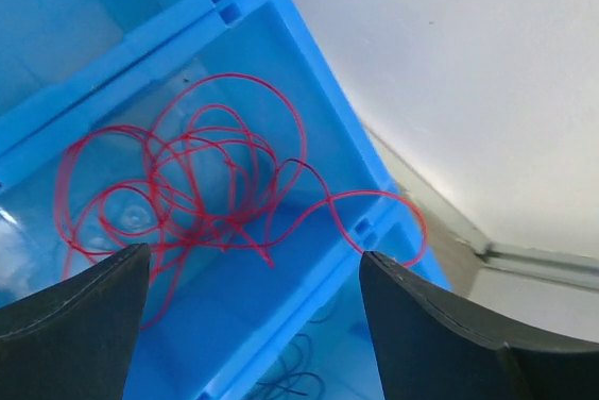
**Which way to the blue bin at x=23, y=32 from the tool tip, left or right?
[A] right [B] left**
[B] left

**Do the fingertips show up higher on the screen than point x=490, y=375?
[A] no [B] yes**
[B] yes

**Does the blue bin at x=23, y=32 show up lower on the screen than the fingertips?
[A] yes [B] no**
[B] no

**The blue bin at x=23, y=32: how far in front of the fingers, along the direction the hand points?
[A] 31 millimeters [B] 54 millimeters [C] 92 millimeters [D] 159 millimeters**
[D] 159 millimeters

